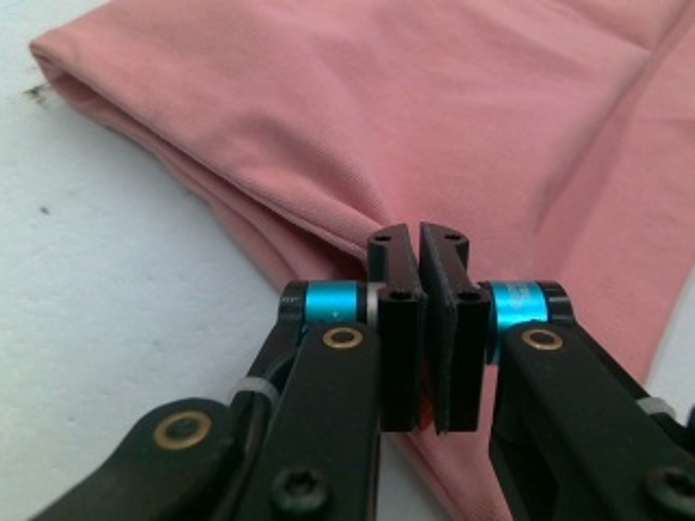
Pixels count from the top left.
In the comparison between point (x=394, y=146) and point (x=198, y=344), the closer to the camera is point (x=198, y=344).
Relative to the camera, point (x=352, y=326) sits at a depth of 0.074m.
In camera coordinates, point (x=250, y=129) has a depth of 0.122m.
